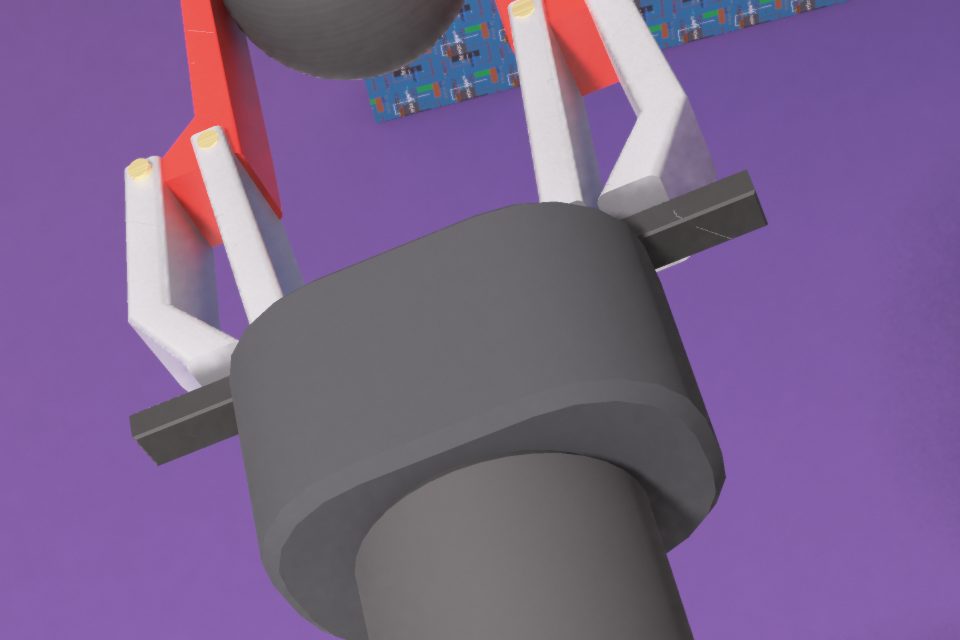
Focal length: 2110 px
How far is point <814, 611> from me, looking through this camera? about 1.619 m
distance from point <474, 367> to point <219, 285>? about 1.624 m
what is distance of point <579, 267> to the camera about 0.350 m
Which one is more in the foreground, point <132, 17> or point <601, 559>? point <601, 559>
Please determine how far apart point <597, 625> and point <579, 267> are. about 0.064 m
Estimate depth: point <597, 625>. about 0.316 m
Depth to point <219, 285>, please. about 1.945 m
